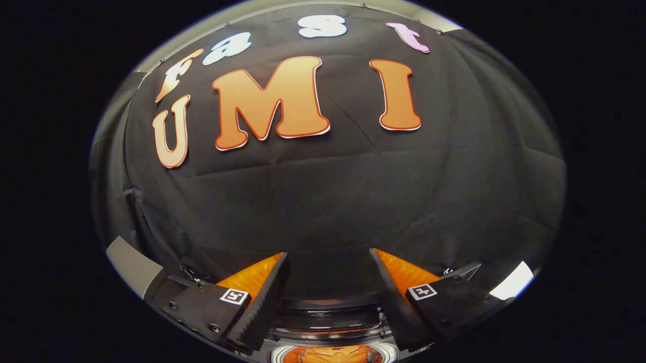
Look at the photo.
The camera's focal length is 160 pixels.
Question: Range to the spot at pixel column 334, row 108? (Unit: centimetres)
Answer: 43 centimetres

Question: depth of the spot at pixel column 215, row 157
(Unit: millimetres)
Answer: 452 millimetres

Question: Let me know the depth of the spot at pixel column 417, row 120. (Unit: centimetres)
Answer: 45 centimetres

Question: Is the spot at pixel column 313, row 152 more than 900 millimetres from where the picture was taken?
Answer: no

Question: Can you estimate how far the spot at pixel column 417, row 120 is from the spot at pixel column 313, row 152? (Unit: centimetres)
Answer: 37 centimetres

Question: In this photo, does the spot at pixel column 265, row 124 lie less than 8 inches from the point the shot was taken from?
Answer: no

